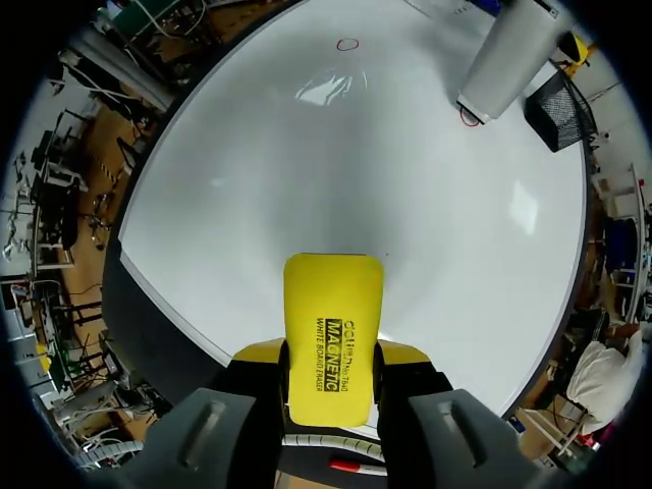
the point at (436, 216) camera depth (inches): 6.5
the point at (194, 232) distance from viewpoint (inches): 7.1
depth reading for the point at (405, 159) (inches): 6.6
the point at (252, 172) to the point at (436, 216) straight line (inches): 6.6
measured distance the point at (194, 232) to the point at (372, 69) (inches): 10.0
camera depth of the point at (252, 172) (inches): 7.0
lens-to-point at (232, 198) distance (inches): 7.0
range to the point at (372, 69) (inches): 6.7
